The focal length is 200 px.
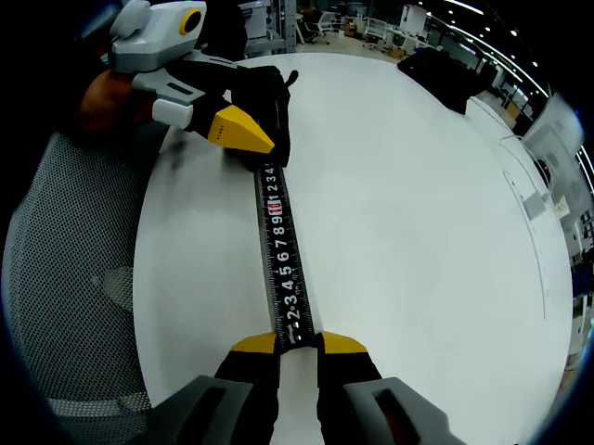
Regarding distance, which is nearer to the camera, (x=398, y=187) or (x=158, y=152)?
(x=398, y=187)

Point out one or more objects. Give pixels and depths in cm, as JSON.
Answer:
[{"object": "blade", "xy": [279, 241], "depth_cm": 12.9}]

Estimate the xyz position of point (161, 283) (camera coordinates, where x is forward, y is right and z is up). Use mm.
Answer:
(132, -114, -40)

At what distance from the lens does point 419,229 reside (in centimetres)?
15.4

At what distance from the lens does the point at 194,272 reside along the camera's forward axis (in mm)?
137

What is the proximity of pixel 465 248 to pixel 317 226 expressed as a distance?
15.7 centimetres

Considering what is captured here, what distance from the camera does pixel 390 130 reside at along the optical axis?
0.21m

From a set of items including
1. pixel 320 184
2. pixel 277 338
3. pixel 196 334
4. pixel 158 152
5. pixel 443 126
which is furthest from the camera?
pixel 443 126

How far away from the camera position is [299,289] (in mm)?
115

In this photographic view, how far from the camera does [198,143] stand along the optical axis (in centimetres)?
19.3

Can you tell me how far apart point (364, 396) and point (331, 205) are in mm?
138

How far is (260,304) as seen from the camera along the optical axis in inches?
5.10

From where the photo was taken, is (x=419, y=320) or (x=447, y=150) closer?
(x=419, y=320)

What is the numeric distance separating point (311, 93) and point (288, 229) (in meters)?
0.23

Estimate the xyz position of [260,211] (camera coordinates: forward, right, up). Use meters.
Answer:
(0.145, -0.029, 0.017)

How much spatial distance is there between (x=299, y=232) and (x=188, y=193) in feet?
0.37

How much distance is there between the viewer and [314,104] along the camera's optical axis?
22.0 centimetres

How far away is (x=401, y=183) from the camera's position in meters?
0.17
